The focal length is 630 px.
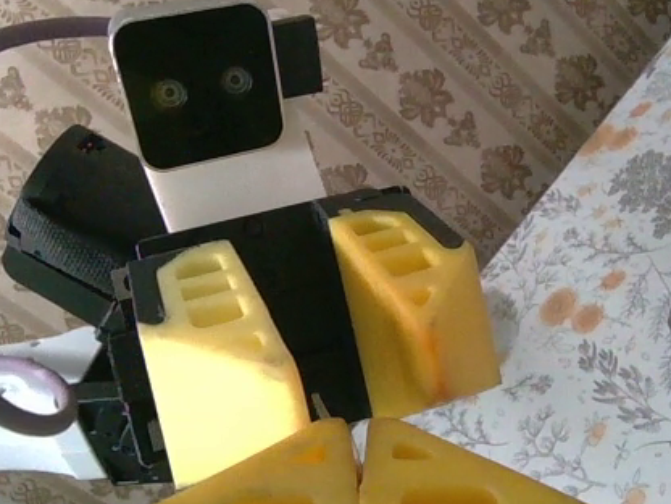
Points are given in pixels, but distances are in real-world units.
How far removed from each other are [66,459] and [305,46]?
22.8cm

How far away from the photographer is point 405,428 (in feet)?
0.283

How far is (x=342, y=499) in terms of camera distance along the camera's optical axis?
0.230 feet

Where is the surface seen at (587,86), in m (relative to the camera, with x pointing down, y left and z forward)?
(-0.204, -0.311, 0.755)

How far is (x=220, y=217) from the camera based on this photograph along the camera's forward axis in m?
0.192

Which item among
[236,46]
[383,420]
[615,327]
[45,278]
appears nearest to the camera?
[383,420]

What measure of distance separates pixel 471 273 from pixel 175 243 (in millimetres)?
86

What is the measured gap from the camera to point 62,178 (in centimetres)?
24.0

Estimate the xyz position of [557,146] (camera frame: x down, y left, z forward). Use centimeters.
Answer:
(-13.1, -27.4, 76.6)

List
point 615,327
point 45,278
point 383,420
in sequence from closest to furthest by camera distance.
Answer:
point 383,420 < point 45,278 < point 615,327

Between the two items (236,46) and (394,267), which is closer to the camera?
(394,267)

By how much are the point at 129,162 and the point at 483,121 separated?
56.0 cm

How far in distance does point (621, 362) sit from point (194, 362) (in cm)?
42.0

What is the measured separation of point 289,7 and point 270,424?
2.067 ft

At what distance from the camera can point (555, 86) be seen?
74.7cm

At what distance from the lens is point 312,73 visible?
18.4cm

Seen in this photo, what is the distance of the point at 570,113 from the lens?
759 mm

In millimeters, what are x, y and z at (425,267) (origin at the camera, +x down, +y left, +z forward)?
(3, -20, 140)

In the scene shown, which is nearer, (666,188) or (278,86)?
(278,86)

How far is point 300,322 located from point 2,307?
0.606m

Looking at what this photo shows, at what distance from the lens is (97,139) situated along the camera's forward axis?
0.257 metres

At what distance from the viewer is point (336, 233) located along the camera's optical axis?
0.164 metres

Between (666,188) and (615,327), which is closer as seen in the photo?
(615,327)
